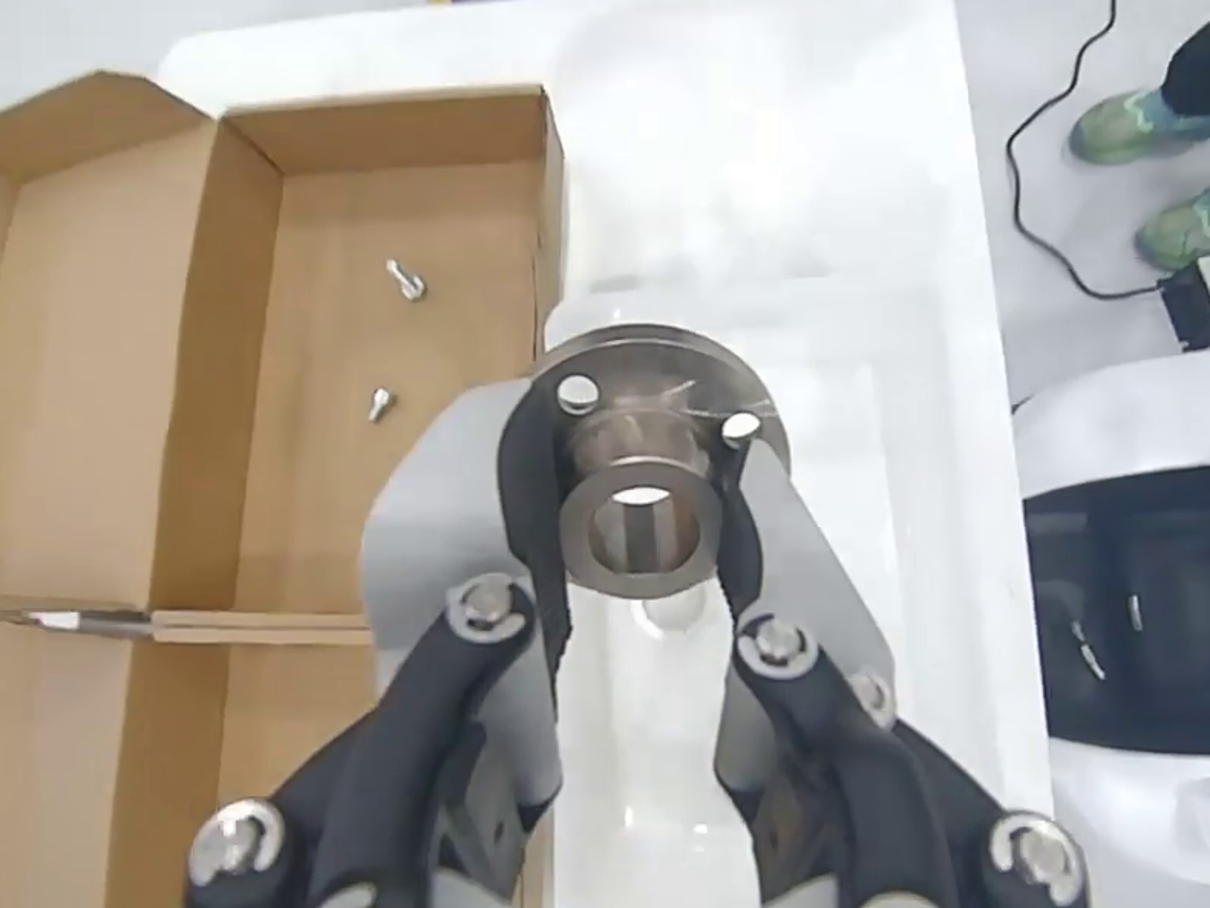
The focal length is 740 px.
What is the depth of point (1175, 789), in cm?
69.6
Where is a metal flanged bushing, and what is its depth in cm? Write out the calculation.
Pixel: (648, 400)
Endpoints: (651, 325), (686, 589)
Size in the image = sqrt((686 - 651)^2 + (589 - 325)^2) = 266 px
True size: about 4.7 cm
Distance from the camera = focal length * true size / size in the image = 740 * 4.7 / 266 = 13.1 cm
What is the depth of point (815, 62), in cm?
49.5
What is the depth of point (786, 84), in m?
0.493
